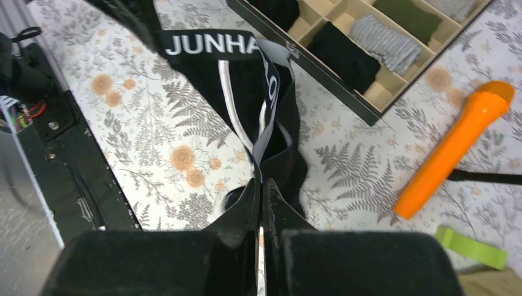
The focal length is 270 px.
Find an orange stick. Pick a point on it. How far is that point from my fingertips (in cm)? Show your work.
Where the fingertips would meet: at (262, 184), depth: about 14.9 cm
Orange stick: at (488, 103), depth: about 35.7 cm
Forward = object depth - fingertip depth = 35.7 - 14.9 = 20.8 cm
Right of the fingertips: about 30.6 cm
Down from the fingertips: about -8.3 cm
Total distance = sqrt(forward^2 + right^2 + down^2) = sqrt(20.8^2 + 30.6^2 + (-8.3)^2) = 37.9 cm
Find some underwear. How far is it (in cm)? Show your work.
Position in the image: (356, 67)
Opposite edges: (316, 34), (372, 82)
Size in pixels = sqrt((372 - 316)^2 + (82 - 34)^2) = 74 px
Real size: about 10.6 cm
Distance from the camera = focal length * real size / size in pixels = 270 * 10.6 / 74 = 38.7 cm
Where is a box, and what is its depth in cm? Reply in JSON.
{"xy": [379, 92], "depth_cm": 41.3}
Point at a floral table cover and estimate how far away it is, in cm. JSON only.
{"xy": [176, 156], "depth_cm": 44.0}
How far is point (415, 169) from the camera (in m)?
0.393
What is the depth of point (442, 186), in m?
0.384
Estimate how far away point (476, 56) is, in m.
0.415
